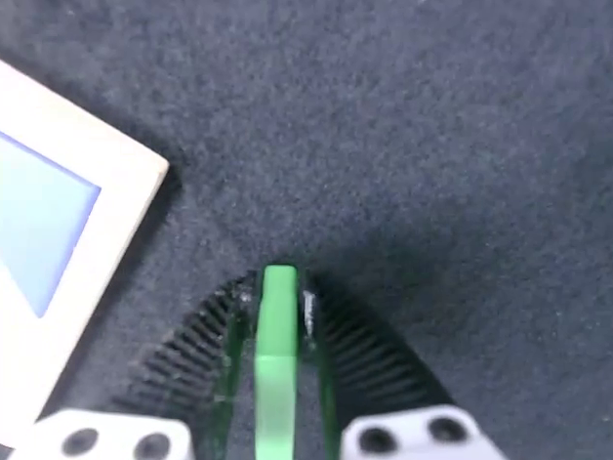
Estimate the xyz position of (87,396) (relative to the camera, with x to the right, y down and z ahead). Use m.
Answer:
(-0.076, 0.057, 0.154)

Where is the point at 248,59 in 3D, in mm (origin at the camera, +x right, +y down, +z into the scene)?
(-13, -39, 100)

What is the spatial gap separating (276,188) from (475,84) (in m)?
0.053

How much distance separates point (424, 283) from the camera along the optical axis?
0.128 m

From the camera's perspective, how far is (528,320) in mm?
134

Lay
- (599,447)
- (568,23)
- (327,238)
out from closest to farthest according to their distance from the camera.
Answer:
1. (568,23)
2. (327,238)
3. (599,447)

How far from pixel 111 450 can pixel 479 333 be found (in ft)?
0.350

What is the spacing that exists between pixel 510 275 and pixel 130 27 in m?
0.116

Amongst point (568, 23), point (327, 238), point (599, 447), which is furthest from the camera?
point (599, 447)

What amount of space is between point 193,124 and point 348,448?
0.255ft

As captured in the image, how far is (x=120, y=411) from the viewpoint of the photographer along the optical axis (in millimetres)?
80

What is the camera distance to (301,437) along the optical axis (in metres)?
0.161

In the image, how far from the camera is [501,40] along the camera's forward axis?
96mm

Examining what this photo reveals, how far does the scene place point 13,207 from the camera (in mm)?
110

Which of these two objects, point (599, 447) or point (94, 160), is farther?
point (599, 447)

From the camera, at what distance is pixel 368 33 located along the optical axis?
0.315 ft

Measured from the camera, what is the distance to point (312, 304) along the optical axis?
0.115m

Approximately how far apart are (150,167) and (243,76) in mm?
31

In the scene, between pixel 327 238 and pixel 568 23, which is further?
pixel 327 238

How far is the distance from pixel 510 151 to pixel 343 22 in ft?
0.166

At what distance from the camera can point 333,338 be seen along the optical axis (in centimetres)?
10.3

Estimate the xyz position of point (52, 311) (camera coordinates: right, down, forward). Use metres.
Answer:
(-0.072, 0.023, 0.127)
